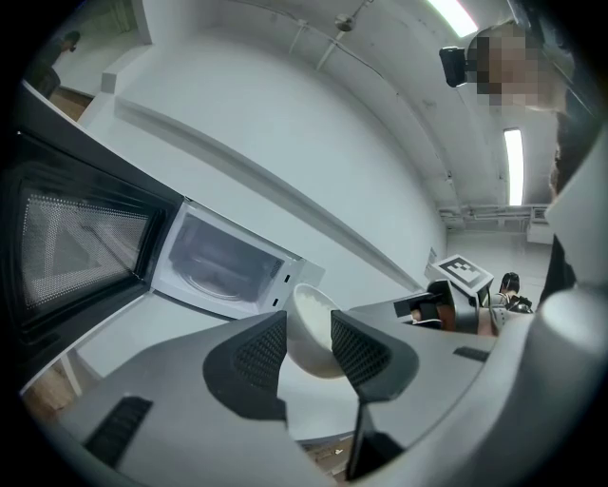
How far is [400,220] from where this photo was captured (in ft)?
5.60

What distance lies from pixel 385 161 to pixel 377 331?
205.5cm

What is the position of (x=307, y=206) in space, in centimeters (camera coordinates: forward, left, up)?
(129.5, -1.9, 32.5)

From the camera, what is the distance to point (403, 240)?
5.805 ft

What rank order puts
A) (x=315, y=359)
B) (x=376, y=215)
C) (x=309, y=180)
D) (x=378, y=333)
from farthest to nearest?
(x=376, y=215) > (x=309, y=180) > (x=315, y=359) > (x=378, y=333)

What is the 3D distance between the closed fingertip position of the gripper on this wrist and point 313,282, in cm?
31.0

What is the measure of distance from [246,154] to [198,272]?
0.95 meters

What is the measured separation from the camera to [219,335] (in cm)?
6.7

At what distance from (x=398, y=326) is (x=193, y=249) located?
0.65m

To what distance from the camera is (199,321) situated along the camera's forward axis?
27.5 centimetres

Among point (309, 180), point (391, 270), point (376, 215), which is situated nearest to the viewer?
point (309, 180)

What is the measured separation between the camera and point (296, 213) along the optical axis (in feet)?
4.20

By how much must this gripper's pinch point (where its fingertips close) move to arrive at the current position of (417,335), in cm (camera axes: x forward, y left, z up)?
(-5.2, -5.4, 0.2)

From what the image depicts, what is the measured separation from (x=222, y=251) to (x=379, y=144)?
2.04 meters

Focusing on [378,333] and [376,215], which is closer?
[378,333]

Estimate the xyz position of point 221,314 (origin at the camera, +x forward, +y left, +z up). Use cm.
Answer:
(32.7, 22.2, -19.2)

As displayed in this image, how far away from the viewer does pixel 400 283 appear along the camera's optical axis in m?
2.01

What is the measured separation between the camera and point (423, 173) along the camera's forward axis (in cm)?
186.1

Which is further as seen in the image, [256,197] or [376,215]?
[376,215]

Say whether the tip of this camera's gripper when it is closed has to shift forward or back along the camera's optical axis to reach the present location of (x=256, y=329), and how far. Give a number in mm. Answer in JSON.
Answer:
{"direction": "back", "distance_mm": 31}

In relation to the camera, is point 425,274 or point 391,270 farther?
point 425,274

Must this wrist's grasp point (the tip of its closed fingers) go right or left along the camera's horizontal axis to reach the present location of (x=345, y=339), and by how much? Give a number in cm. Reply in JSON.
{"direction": "right", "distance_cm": 2.0}

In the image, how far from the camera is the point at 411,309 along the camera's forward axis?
127mm

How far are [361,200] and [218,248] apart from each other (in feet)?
4.45

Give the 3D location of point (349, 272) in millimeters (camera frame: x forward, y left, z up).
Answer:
(1549, -492, -341)

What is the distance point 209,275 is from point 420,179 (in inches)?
117.72

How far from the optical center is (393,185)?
161.5 centimetres
